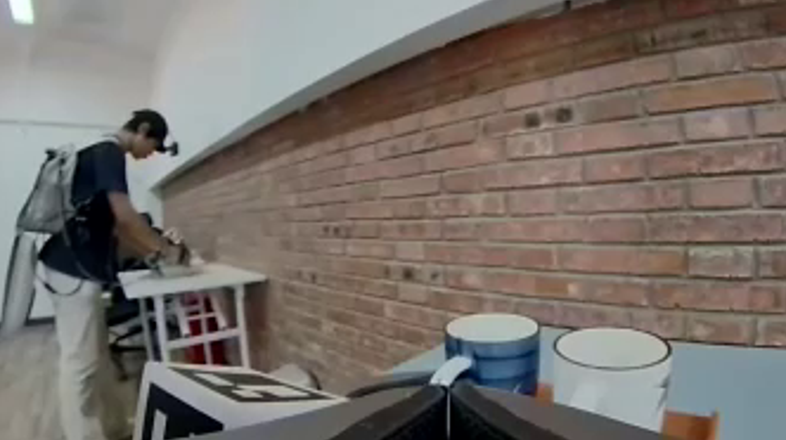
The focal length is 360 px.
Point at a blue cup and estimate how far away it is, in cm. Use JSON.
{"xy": [503, 346], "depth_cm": 24.9}
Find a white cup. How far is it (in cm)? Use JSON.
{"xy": [611, 370], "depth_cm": 18.6}
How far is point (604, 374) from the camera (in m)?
0.19
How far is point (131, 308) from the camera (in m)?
1.97
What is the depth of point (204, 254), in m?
2.23
